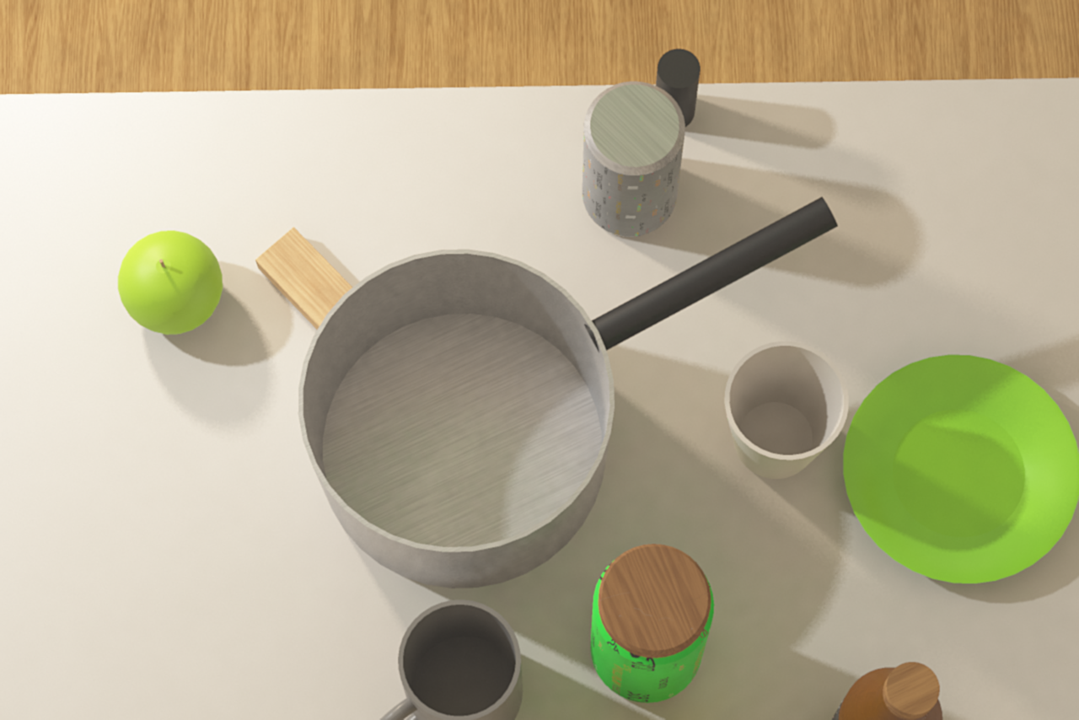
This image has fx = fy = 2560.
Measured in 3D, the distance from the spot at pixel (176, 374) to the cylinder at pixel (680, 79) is 0.40m.
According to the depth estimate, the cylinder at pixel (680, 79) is 1.73m from the camera.
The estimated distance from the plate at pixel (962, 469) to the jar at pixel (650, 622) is 0.30m.
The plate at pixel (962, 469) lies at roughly 1.71m from the camera.
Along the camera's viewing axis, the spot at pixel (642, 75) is 2.51m out.
